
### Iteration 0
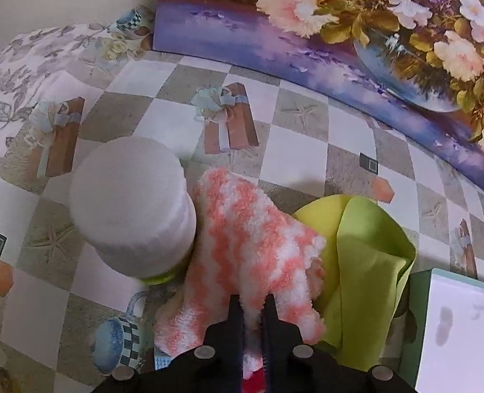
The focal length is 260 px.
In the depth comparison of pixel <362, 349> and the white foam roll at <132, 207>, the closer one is the white foam roll at <132, 207>.
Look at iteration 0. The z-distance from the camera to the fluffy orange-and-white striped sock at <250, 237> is 12.8 cm.
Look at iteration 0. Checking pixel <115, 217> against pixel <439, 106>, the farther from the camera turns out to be pixel <439, 106>.

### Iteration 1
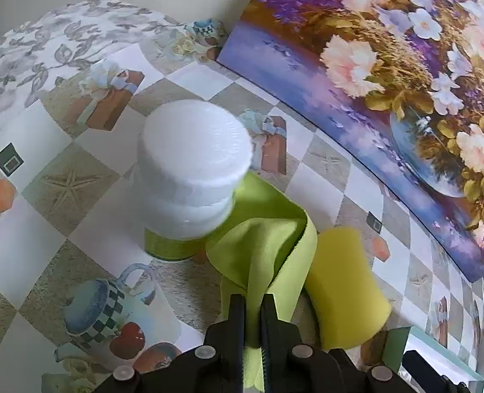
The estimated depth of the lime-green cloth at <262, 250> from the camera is 11.5 cm.
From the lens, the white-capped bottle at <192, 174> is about 9.7 cm away.
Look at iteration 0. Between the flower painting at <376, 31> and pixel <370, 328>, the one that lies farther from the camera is the flower painting at <376, 31>.
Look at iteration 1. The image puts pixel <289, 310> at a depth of 12.4 cm.
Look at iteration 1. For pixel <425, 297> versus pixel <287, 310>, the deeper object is pixel <425, 297>.
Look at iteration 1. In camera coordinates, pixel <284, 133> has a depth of 29.5 cm.
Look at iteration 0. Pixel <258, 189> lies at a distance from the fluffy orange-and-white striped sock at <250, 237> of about 3.3 cm.
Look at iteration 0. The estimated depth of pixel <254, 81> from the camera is 28.3 cm.
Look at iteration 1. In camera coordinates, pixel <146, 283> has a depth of 16.3 cm.
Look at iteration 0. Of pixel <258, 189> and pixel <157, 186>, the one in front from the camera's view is pixel <157, 186>.
